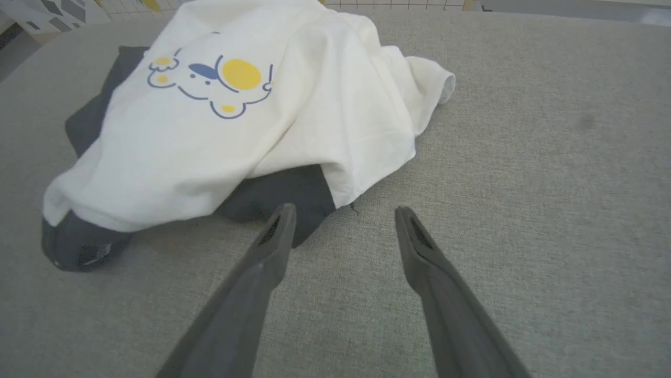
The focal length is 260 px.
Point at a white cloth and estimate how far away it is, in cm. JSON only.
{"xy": [266, 90], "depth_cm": 15.8}
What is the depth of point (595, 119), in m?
0.19
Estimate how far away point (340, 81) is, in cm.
13.9
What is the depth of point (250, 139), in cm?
14.1
